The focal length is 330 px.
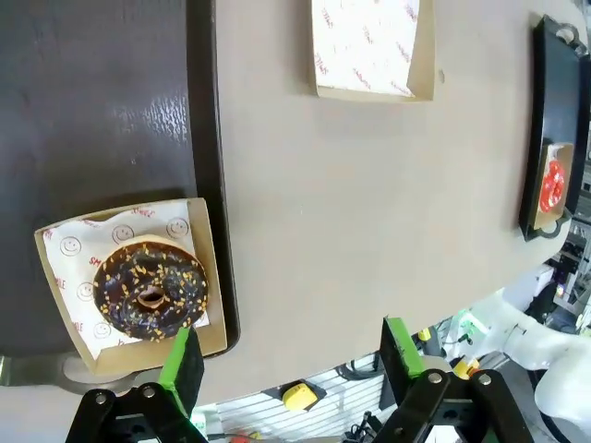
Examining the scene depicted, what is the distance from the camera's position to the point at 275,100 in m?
0.263

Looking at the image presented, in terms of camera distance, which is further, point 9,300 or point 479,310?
point 479,310

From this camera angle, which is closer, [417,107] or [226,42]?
[226,42]

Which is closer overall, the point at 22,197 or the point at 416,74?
the point at 22,197

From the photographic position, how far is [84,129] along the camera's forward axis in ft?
0.675

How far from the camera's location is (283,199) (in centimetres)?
29.8

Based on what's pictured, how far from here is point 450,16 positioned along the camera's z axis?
0.981ft

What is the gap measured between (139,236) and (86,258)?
4.9 cm

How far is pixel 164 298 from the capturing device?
246mm

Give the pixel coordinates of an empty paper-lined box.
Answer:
[369,46]

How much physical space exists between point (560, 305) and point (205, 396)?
9.189ft

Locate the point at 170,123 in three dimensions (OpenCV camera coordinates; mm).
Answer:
(-93, -77, 232)

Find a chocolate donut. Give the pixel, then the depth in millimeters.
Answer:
(150,289), 238 millimeters

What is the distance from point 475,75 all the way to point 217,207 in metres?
0.342

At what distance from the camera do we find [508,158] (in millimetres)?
421

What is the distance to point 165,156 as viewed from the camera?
0.786 ft

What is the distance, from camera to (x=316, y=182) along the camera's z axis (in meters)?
0.305

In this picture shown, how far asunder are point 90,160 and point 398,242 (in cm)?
32.6

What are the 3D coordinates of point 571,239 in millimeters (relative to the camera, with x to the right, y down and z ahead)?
(1794, 91, 1634)
